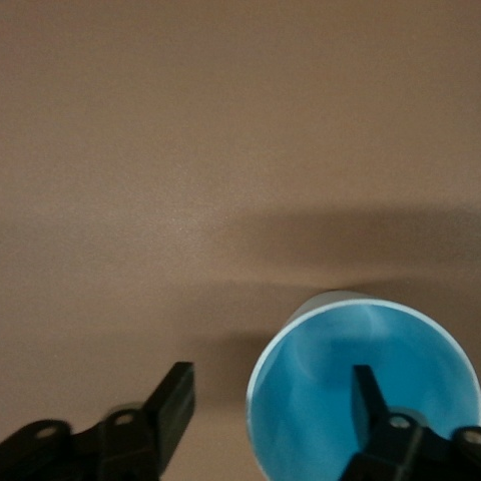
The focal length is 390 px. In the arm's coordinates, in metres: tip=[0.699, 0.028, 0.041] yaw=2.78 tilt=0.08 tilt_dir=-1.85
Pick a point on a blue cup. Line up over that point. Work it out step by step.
Blue cup: at (299, 391)
Going straight down, the gripper lands at: (272, 391)
Gap right in the image ≈ 0.011 m
Gap up in the image ≈ -0.011 m
Image right, in the arm's axes = (cos(yaw), sin(yaw)) = (cos(2.78), sin(2.78)) = (-0.935, 0.354)
Image up, in the arm's axes = (-sin(yaw), cos(yaw)) = (-0.354, -0.935)
Move = gap right · image right + gap up · image up = 0.011 · (-0.935, 0.354) + (-0.011) · (-0.354, -0.935) = (-0.006, 0.014) m
Target = tip + move = (0.699, 0.028) + (-0.006, 0.014) = (0.693, 0.042) m
Distance to move = √((-0.006)² + 0.014²) = 0.015 m
Lined up to begin with (within 0.02 m)? 0.015 < 0.02, so yes
